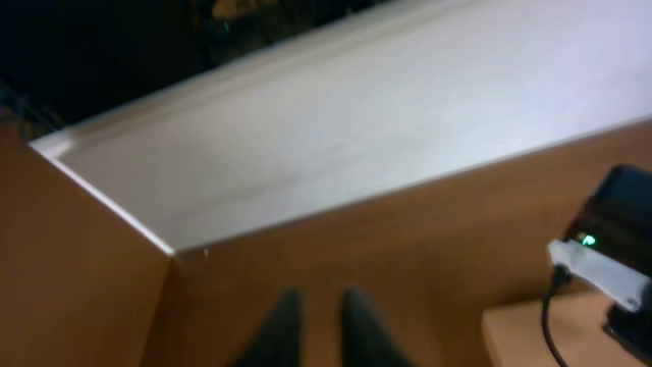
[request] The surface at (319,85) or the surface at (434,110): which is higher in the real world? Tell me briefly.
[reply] The one that's higher is the surface at (319,85).
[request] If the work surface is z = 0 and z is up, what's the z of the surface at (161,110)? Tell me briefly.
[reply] The surface at (161,110) is 14.5 in above the work surface.
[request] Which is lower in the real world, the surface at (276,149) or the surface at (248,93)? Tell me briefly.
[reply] The one that's lower is the surface at (276,149).
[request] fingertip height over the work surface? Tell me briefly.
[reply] To bring its tips level with the work surface, the hand must descend 19.8 in.
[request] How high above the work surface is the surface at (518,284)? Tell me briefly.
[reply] Relative to the work surface, the height of the surface at (518,284) is 0.0 in.
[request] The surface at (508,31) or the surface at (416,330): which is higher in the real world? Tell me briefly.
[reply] The one that's higher is the surface at (508,31).
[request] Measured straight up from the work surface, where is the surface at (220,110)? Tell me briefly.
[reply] The surface at (220,110) is 13.1 in above the work surface.
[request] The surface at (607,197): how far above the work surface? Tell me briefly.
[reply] The surface at (607,197) is 14.4 in above the work surface.
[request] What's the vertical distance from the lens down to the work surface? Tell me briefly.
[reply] The lens's height over the work surface is 23.2 in.
